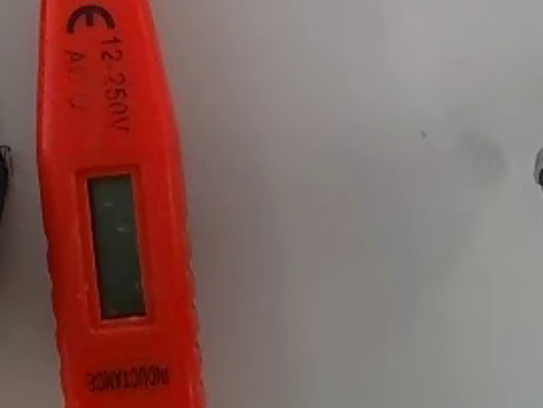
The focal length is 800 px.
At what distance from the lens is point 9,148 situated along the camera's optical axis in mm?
99

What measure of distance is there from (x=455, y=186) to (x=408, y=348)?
0.02 meters

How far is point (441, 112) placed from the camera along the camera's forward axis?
0.11 m

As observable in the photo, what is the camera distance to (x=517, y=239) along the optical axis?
10.9 centimetres

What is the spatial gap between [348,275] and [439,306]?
0.01 meters

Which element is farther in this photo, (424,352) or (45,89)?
(424,352)

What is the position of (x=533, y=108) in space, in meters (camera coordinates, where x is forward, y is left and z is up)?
(0.108, -0.035, 0.013)

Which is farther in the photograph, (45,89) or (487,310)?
(487,310)

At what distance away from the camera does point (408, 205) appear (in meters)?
0.11

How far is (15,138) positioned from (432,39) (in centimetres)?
5.6

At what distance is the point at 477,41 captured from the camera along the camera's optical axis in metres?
0.11

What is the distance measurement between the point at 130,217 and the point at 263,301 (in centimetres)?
2.5

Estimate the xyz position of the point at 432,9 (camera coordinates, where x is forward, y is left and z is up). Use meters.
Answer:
(0.105, -0.021, 0.026)

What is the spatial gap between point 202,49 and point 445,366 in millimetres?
52

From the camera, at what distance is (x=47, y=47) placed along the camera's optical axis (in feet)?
0.29

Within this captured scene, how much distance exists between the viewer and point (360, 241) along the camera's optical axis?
107 millimetres

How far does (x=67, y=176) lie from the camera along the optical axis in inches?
3.48

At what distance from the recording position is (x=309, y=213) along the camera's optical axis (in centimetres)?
10.5

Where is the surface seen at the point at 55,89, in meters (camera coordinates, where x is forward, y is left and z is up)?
(0.087, 0.024, 0.013)
